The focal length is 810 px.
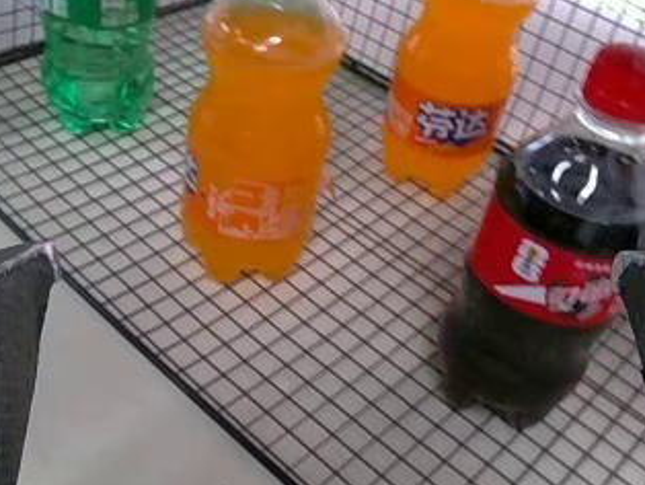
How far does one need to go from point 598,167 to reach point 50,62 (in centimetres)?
28.6

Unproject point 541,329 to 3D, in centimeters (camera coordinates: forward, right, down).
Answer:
(30.1, 7.9, 3.2)

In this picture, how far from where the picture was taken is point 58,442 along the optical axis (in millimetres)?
299

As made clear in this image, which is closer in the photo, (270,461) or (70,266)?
(270,461)

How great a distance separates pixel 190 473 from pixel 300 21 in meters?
0.174

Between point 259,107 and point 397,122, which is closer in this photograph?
point 259,107

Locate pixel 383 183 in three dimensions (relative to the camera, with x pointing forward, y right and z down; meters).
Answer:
(0.457, 0.034, -0.033)

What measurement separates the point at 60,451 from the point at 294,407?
0.093m

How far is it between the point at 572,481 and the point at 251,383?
0.438ft

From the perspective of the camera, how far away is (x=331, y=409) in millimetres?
335

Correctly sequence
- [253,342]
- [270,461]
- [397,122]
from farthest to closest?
[397,122], [253,342], [270,461]

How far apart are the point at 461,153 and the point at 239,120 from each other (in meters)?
0.150

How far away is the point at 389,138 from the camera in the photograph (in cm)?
44.2

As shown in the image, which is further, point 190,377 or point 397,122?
point 397,122

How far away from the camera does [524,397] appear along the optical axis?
32.6 centimetres

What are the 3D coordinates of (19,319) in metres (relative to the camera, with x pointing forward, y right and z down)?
(0.086, -0.033, 0.008)

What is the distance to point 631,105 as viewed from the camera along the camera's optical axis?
0.863 ft

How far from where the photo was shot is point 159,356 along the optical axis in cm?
33.9

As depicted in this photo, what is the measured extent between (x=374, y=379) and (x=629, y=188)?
13.4cm

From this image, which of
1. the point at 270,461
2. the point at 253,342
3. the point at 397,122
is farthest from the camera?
the point at 397,122

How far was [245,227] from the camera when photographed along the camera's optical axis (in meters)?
0.349

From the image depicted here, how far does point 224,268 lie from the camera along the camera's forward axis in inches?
14.55

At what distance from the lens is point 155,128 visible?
461mm
